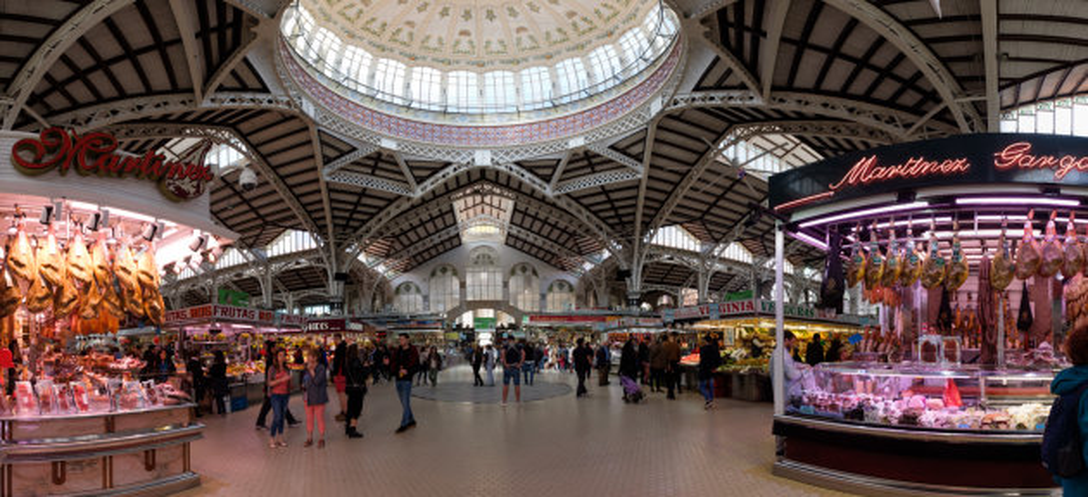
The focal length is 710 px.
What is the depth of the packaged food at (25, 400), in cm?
632.4
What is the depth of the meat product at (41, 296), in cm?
719.9
